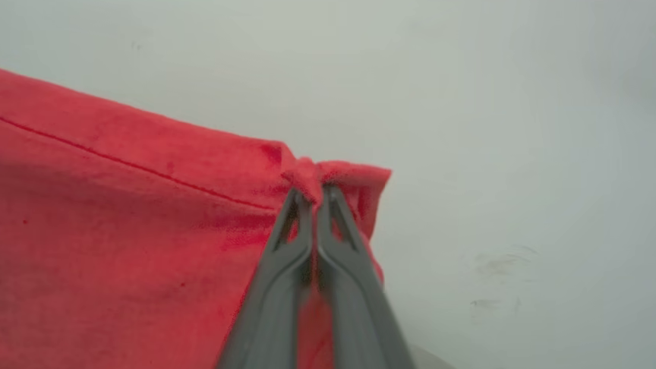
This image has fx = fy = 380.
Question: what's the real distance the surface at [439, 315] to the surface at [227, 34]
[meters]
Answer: 0.655 meters

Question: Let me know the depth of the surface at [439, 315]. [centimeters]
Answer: 75.7 centimeters

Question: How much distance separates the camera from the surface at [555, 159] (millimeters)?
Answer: 585 millimeters

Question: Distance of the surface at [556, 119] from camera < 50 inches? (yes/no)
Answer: Yes

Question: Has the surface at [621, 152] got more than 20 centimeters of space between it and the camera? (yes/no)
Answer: Yes

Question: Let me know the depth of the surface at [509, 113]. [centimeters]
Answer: 56.5 centimeters

